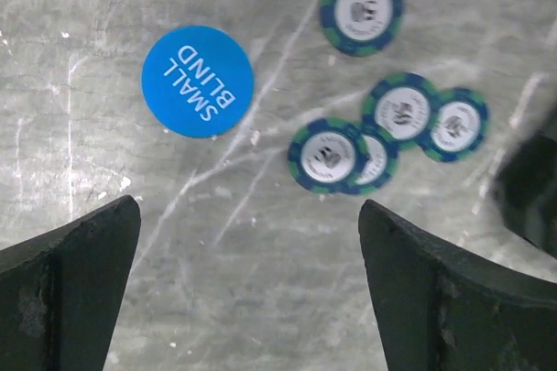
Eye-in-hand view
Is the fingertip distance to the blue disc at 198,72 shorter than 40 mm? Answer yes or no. No.
